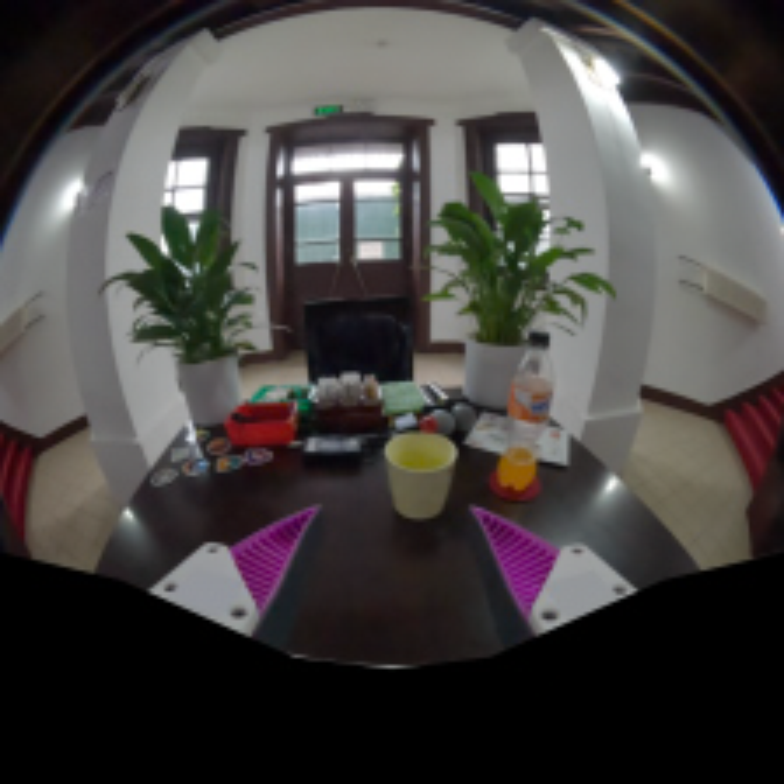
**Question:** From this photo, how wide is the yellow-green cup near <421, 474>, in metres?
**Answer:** About 0.066 m, judging by the image.

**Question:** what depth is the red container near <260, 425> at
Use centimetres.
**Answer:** That's 47.1 cm.

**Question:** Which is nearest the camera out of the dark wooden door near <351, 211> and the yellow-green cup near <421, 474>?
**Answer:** It's the yellow-green cup.

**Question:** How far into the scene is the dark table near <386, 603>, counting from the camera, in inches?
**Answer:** 8.9 in.

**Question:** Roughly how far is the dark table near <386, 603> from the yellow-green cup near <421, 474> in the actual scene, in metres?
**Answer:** Around 0.134 m, point to point.

